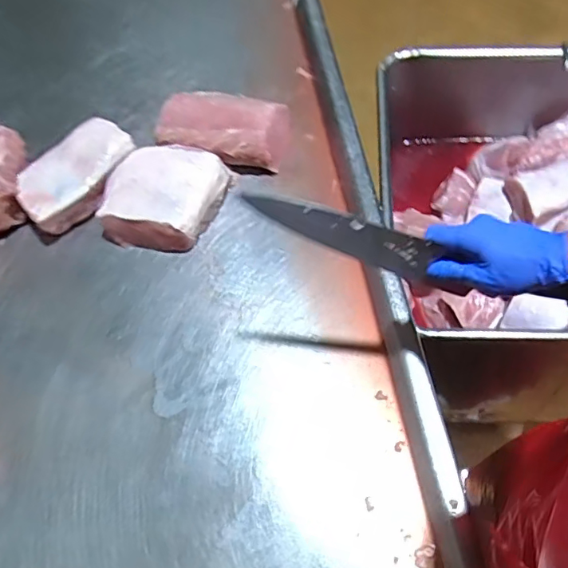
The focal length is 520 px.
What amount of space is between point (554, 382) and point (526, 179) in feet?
1.304

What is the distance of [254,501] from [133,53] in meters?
0.788

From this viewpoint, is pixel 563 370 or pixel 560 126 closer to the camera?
pixel 563 370

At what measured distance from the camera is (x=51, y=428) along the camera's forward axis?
702 millimetres

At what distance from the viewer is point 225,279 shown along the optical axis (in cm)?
76.8

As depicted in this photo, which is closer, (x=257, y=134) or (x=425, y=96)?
(x=257, y=134)

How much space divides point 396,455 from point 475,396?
554 millimetres

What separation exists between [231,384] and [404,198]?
2.579 feet

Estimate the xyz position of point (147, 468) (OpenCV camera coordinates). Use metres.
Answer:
(-0.161, 0.229, 0.657)

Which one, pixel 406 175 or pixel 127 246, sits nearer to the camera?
pixel 127 246

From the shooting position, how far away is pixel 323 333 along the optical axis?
2.284ft

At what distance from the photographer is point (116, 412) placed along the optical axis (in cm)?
69.6

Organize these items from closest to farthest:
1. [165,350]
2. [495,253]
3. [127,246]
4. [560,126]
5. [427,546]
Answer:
1. [495,253]
2. [427,546]
3. [165,350]
4. [127,246]
5. [560,126]

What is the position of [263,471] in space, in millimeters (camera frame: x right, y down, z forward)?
(-23, 230, 628)

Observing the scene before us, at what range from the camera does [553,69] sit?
3.522ft

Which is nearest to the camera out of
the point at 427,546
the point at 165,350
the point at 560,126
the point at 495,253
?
the point at 495,253

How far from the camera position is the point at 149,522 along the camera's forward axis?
629 millimetres

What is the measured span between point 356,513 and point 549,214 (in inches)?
26.64

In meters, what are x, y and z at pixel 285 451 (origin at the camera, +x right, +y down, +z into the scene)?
(0.004, 0.210, 0.637)

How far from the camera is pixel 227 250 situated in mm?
792

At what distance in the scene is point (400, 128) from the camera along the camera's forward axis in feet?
4.149

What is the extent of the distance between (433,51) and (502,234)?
77.2 cm

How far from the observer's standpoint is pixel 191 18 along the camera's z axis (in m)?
1.140
